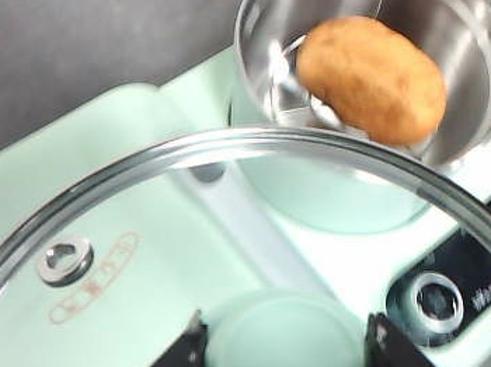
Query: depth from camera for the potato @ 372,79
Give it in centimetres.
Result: 35.1
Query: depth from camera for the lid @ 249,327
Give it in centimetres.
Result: 10.8
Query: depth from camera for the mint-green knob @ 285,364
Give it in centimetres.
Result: 10.5
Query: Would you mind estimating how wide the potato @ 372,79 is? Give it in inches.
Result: 2.3
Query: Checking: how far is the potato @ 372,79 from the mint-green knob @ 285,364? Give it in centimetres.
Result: 26.6
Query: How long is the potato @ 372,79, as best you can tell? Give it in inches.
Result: 3.7
